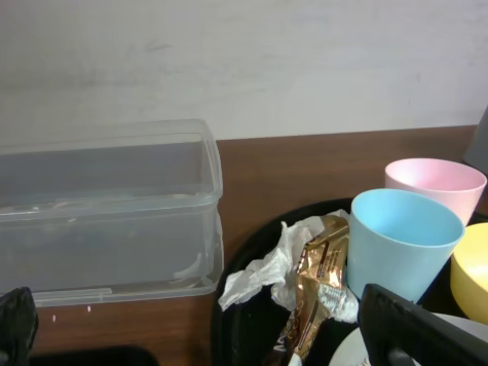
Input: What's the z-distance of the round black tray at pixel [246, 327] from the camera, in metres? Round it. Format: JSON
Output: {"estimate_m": 0.27}
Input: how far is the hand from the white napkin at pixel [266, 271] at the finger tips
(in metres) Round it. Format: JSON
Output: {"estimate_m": 0.20}
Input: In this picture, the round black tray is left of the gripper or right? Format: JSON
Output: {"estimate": "right"}
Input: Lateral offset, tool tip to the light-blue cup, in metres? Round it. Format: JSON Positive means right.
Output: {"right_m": 0.18}
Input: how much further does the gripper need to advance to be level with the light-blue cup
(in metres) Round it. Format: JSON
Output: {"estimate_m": 0.18}
